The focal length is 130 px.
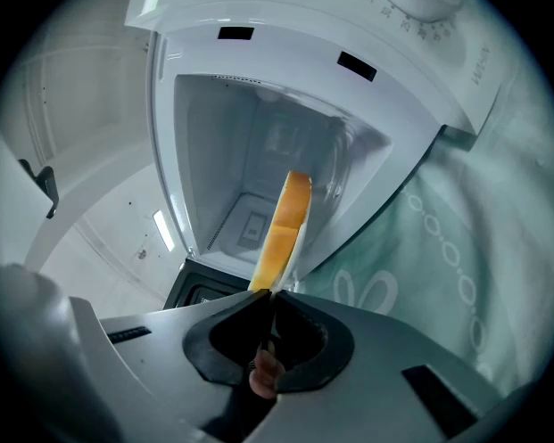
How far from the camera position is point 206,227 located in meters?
0.25

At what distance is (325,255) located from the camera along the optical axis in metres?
0.18

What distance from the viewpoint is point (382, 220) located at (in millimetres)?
121

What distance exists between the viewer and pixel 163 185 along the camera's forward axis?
0.427 feet

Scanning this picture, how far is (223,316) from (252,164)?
38.2 cm

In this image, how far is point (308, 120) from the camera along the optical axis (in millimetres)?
274

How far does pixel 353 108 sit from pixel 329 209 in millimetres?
110

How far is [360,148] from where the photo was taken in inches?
4.58

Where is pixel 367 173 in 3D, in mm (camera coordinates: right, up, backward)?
(81, 44, -105)

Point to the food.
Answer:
(283,229)

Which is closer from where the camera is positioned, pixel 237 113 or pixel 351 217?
pixel 351 217

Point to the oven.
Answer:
[367, 106]

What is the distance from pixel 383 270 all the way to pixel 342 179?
0.347 feet

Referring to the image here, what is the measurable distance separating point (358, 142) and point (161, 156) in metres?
0.21

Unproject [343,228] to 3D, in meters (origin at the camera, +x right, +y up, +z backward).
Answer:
(0.074, -0.008, -0.140)

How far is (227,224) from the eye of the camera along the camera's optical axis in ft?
1.08

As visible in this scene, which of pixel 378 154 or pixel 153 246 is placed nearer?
pixel 378 154

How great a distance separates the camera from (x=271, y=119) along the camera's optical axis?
0.28 metres

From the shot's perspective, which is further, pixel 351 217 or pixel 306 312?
pixel 351 217
